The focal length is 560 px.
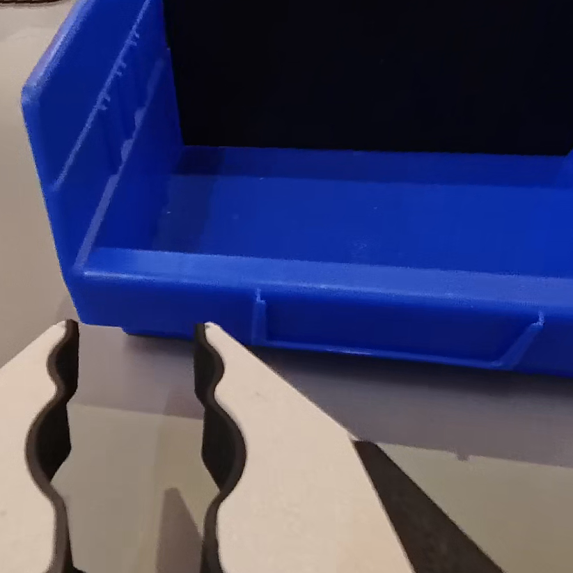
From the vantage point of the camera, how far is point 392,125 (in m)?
0.306

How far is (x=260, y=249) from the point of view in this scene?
26.1 centimetres

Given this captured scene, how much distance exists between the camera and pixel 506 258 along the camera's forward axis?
26.7cm

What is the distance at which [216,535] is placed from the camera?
7.2 centimetres

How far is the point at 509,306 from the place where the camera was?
6.98 inches

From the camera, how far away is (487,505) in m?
0.188

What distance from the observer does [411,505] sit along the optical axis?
0.085m

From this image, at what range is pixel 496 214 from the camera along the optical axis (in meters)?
0.287

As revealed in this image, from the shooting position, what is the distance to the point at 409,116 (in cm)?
30.3
